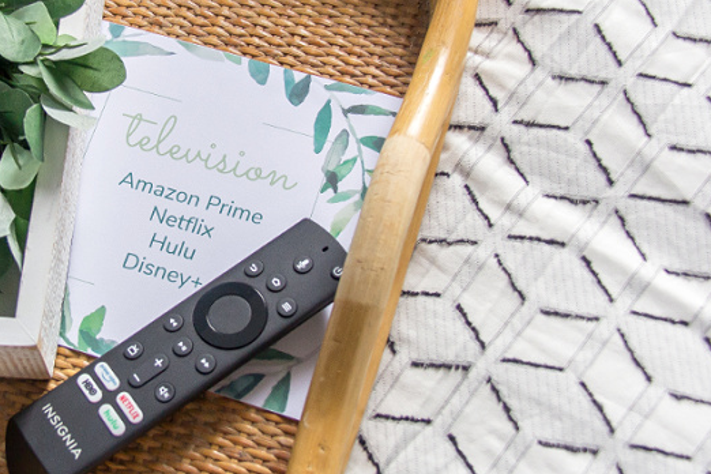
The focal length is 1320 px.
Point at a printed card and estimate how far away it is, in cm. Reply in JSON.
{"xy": [210, 192], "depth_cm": 53.4}
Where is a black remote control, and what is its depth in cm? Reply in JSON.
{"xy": [170, 361], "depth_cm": 49.3}
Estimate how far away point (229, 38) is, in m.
0.556
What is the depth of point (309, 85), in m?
0.547
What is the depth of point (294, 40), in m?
0.554
